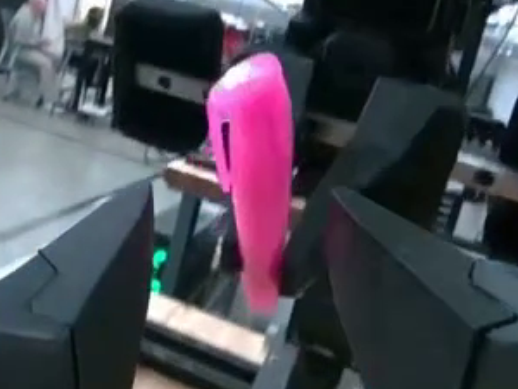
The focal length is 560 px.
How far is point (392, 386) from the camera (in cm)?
7.9
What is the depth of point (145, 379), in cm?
66.9
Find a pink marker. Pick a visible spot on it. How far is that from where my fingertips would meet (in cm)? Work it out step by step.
Where the fingertips would meet: pixel (250, 214), depth ≈ 11.0 cm
Pink marker: pixel (251, 121), depth ≈ 12.1 cm
Forward = object depth - fingertip depth = 12.1 - 11.0 = 1.1 cm
Right of the fingertips ≈ 0.1 cm
Down from the fingertips ≈ -1.8 cm
Straight-line distance = √(forward² + right² + down²) = √(1.1² + 0.1² + (-1.8)²) = 2.1 cm
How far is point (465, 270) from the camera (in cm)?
7.3
